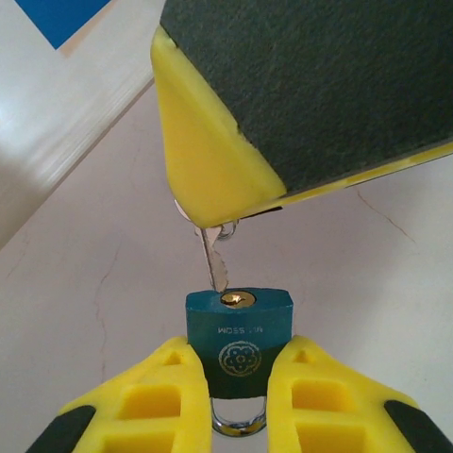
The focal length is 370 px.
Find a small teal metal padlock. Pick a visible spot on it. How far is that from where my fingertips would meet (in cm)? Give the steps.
Where the fingertips would meet: at (239, 364), depth ≈ 9.4 cm
Small teal metal padlock: at (238, 330), depth ≈ 8.4 cm
Forward = object depth - fingertip depth = 8.4 - 9.4 = -1.0 cm
Right of the fingertips ≈ 0.0 cm
Down from the fingertips ≈ -1.1 cm
Distance = √(forward² + right² + down²) = √((-1.0)² + 0.0² + (-1.1)²) = 1.5 cm
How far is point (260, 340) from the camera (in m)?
0.085
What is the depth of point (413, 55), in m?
0.041
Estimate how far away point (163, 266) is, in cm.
35.1
